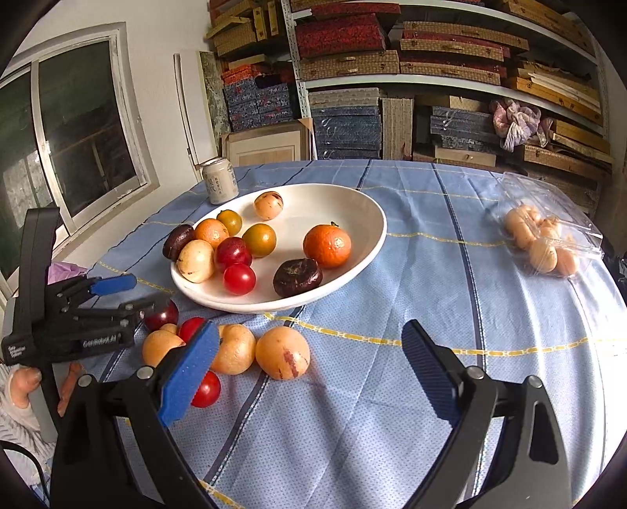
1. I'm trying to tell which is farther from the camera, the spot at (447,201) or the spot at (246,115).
It's the spot at (246,115).
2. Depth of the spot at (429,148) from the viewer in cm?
About 111.7 centimeters.
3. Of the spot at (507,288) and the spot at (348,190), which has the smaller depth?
The closer one is the spot at (507,288).
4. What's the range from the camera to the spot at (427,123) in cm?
It's about 105.1 centimeters away.
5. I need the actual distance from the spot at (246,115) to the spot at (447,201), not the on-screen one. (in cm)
~152.3 centimeters
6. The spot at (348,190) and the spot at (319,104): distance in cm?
Estimated: 113.7 centimeters.
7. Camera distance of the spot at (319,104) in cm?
Approximately 116.5 centimeters.
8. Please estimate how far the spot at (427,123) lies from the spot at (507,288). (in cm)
My estimate is 123.6 centimeters.
